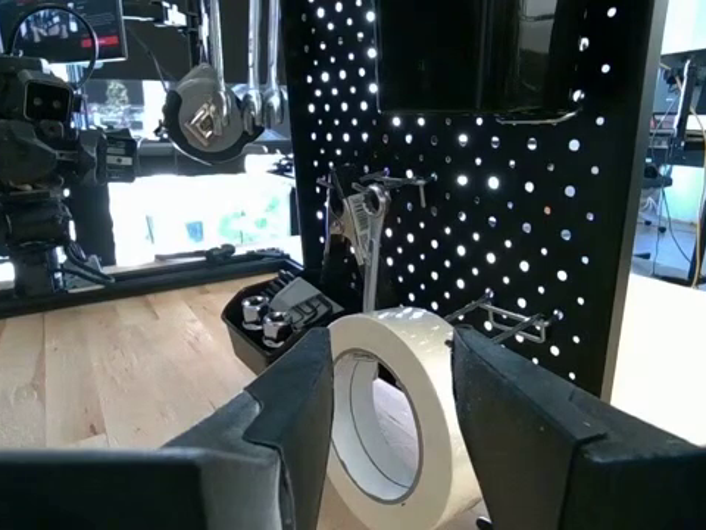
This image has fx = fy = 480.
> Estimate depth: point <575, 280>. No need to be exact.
28 cm
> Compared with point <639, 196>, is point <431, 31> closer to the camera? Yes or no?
yes
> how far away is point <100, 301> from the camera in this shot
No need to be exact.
69 cm
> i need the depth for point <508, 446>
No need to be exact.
8 cm
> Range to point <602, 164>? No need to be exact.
25 cm
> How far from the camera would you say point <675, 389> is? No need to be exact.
46 cm
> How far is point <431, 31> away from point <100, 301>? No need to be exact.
64 cm
